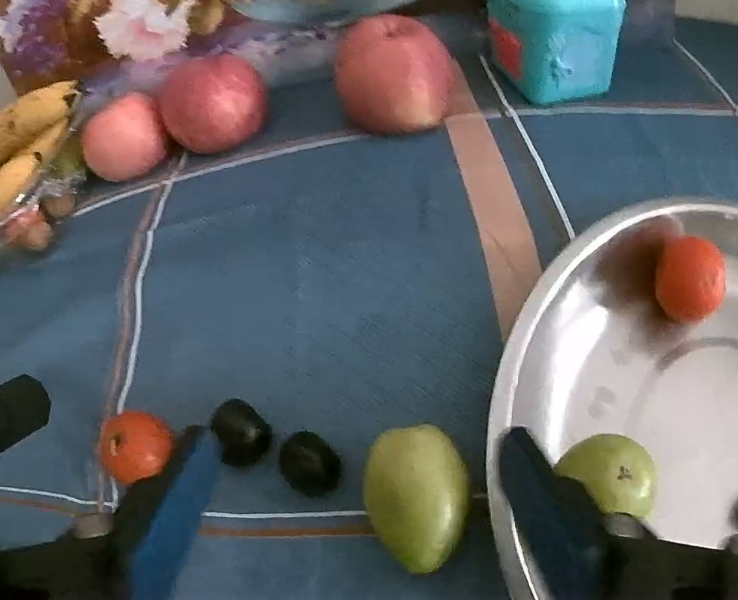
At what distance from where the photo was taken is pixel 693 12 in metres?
0.33

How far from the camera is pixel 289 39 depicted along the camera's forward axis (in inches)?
12.03

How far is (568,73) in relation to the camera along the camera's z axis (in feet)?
0.83

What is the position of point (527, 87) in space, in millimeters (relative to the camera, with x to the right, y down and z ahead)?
(105, -141, 270)

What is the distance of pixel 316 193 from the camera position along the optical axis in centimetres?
25.8

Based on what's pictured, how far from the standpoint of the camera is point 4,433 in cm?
9.4

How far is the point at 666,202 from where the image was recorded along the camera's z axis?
0.18m

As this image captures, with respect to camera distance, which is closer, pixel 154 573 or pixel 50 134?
pixel 154 573

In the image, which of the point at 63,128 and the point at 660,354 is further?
the point at 63,128

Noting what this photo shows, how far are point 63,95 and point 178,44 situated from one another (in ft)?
0.32

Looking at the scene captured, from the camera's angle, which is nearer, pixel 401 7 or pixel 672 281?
pixel 672 281

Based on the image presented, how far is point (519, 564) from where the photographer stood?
12.1cm

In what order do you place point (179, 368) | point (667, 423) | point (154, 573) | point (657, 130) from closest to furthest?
point (154, 573), point (667, 423), point (179, 368), point (657, 130)

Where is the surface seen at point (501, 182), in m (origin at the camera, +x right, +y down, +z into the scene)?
(0.071, -0.063, 0.236)

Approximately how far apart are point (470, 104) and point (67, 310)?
0.30 m

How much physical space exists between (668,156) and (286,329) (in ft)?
0.81

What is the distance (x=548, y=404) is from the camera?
17.0 centimetres

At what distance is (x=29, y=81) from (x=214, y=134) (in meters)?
0.21

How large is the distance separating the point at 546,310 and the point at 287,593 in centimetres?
15.0

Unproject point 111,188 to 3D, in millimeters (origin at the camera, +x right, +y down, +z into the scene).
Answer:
(-199, -88, 312)

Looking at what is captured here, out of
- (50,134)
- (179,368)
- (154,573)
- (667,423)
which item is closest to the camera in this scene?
(154,573)

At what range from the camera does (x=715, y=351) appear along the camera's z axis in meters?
0.17

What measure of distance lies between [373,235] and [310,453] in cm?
11.6
